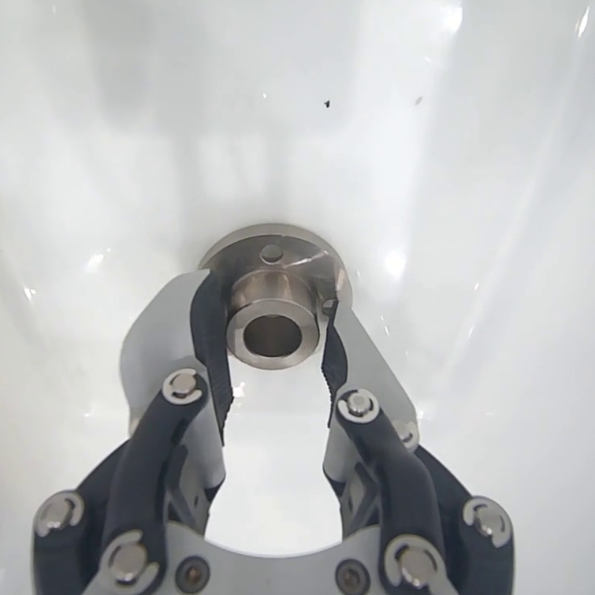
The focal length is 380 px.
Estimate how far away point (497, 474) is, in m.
0.22
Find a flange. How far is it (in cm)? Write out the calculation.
Position in the image: (279, 274)
Endpoints: (256, 225), (304, 358)
Apparent size = sqrt((304 - 256)^2 + (358 - 225)^2) = 141 px
Actual size ≈ 4.9 cm
Distance from the camera = focal length * actual size / apparent size = 380 * 4.9 / 141 = 13.2 cm
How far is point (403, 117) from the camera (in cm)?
10.4
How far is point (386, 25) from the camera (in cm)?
9.0
